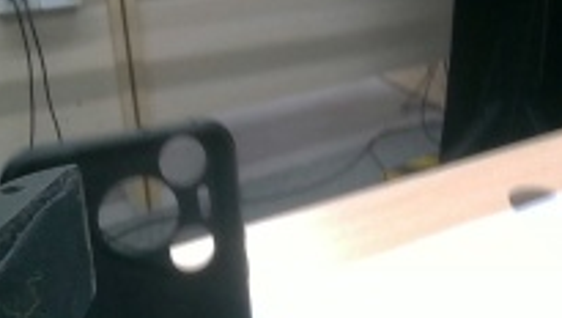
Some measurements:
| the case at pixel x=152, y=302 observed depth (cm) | 22.4 |
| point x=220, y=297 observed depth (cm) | 23.4 |
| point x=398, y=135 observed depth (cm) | 213.7 |
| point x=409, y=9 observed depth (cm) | 184.4 |
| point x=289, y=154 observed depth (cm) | 200.5 |
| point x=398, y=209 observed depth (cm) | 49.0 |
